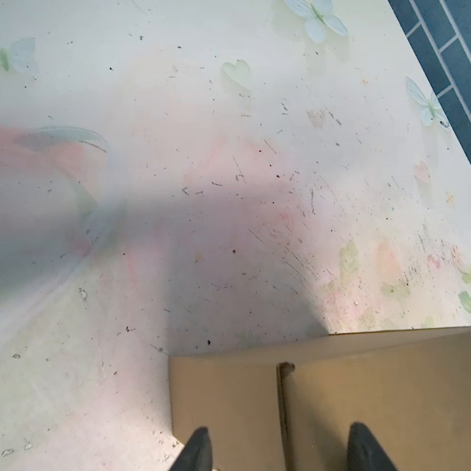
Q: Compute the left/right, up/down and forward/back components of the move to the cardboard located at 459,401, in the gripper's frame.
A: right by 0.074 metres, then down by 0.025 metres, then forward by 0.030 metres
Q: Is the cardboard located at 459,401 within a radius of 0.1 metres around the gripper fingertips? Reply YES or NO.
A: YES
